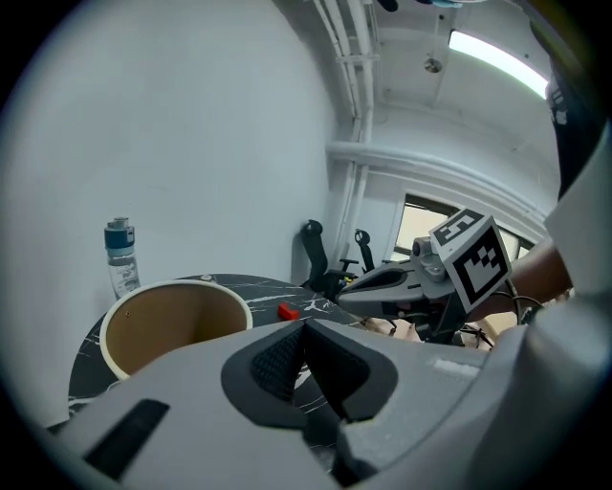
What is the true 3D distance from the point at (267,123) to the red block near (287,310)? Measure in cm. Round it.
Estimated: 107cm.
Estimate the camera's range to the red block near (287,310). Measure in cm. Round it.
Looks like 44cm.
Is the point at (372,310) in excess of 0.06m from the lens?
Yep.
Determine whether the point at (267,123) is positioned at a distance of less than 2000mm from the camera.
Yep.
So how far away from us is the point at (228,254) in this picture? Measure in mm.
Looks like 798mm.
